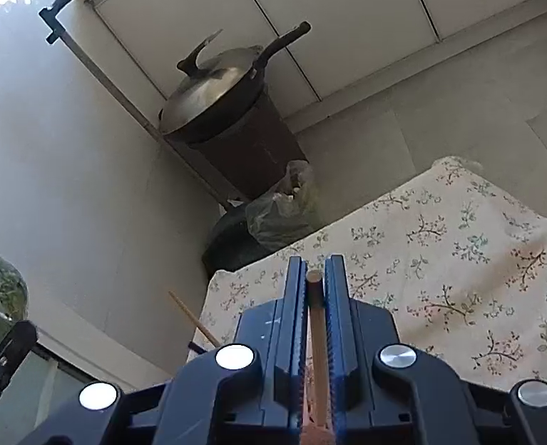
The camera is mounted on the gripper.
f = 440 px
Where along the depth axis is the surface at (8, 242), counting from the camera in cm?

65.1

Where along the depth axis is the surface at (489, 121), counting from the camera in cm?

98.4

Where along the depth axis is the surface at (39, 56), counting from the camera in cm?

85.0

